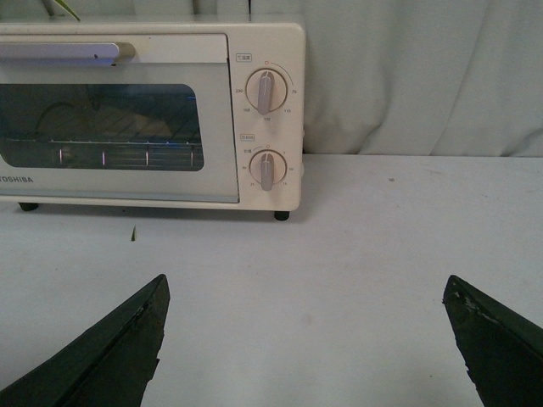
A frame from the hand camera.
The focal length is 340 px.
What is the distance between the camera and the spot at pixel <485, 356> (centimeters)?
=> 8.2 cm
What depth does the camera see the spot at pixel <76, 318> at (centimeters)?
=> 27.9 cm
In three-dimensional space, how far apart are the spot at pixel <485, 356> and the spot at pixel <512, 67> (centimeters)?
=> 52.5 cm
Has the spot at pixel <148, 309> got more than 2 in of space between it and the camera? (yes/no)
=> yes
